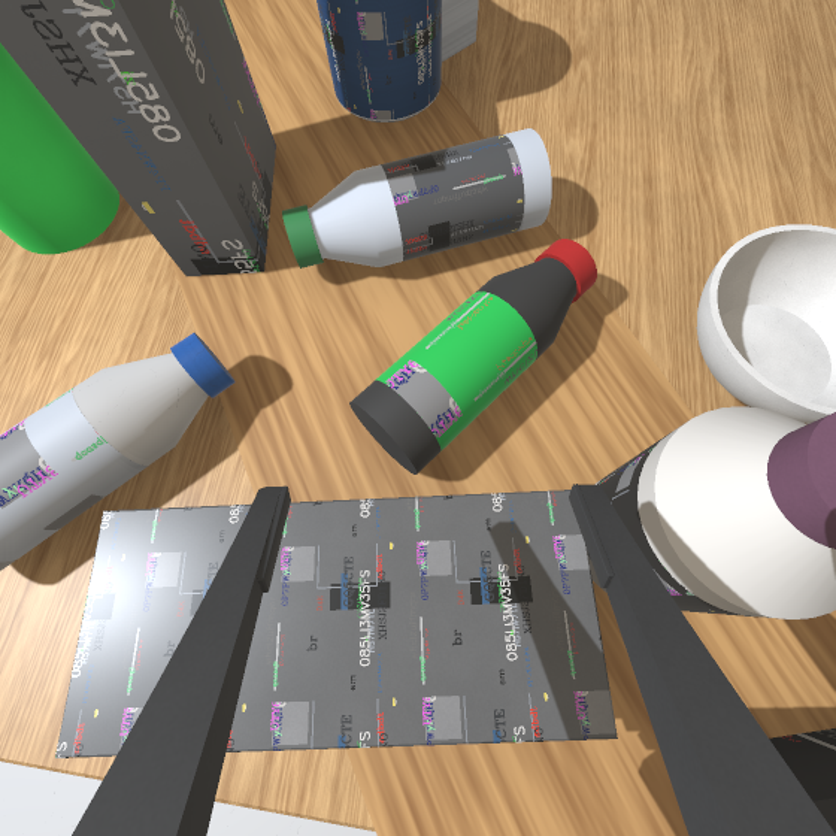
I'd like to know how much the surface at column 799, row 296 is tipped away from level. 54 deg
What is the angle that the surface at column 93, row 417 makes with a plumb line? 73 deg
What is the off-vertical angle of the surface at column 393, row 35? 0 deg
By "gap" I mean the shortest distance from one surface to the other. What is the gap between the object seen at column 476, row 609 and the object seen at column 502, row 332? 13mm
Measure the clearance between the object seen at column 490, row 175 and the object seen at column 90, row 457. 63mm
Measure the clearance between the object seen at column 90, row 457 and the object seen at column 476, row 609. 16mm
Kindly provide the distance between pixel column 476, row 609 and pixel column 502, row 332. 115mm
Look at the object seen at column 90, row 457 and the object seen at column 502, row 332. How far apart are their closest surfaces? 60mm
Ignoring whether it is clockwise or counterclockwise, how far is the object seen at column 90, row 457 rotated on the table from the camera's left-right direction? 40 deg
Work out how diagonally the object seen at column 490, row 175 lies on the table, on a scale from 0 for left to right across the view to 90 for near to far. 16 deg
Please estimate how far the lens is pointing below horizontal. 70 deg
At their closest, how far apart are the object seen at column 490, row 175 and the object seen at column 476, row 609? 129mm
